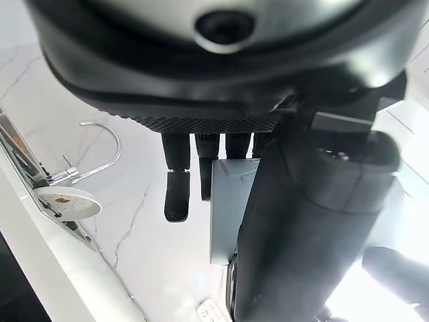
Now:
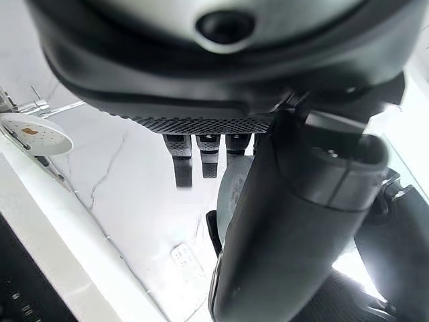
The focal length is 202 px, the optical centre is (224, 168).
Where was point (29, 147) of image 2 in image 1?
[60, 215]
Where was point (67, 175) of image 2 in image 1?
[93, 234]
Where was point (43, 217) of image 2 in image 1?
[77, 294]
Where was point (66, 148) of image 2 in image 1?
[95, 211]
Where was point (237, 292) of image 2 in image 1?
on the gripper
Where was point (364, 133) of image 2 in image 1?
on the gripper
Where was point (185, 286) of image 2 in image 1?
out of view
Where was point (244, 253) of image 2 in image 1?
on the gripper
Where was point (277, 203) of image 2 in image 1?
on the gripper
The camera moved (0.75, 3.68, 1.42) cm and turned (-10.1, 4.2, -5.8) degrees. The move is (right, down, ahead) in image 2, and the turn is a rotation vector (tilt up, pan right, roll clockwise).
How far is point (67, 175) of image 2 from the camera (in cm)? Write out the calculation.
Same point in image 1: (93, 234)
Lens distortion: small
With the camera's turn undone = (93, 234) rotated by (10.1, -4.2, 5.8) degrees = (72, 184)
Disparity in y = 184 - 175 = 9 px, too small to triangulate
Estimated depth ~ 74.7 cm
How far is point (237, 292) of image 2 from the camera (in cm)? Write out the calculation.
Same point in image 1: it moves with the camera, so can't triangulate
Estimated depth ~ 8.1 cm
